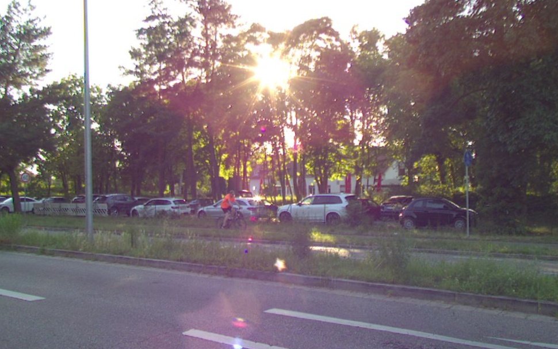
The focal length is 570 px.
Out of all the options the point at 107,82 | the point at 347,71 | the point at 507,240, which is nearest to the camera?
the point at 507,240

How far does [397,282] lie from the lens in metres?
8.28

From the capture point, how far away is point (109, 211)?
39.4 metres

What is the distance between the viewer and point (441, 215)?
1018 inches

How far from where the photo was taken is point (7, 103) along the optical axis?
37.7 meters

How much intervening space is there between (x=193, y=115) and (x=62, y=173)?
20129 mm

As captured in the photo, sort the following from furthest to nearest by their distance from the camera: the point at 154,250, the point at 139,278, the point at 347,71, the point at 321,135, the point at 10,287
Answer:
1. the point at 347,71
2. the point at 321,135
3. the point at 154,250
4. the point at 139,278
5. the point at 10,287

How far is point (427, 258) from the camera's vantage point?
30.8 ft

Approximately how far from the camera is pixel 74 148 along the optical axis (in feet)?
196

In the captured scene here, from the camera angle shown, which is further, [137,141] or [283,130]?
[137,141]

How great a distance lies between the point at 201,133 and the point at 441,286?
5243cm

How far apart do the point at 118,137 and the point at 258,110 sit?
19.0 meters

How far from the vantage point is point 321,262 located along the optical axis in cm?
974

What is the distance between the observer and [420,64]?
25.0 meters

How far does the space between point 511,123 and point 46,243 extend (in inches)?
626

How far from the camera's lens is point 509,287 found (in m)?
7.55

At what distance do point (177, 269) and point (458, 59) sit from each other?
1348cm

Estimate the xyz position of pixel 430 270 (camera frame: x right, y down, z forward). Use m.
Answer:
(2.26, 1.40, 8.70)

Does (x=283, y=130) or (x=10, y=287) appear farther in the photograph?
(x=283, y=130)

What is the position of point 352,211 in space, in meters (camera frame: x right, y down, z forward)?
(3.59, 1.75, 28.35)

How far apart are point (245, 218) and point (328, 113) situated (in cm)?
1484

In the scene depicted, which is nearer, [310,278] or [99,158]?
[310,278]

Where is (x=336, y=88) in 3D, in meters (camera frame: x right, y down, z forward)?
(4.85, -7.10, 49.25)
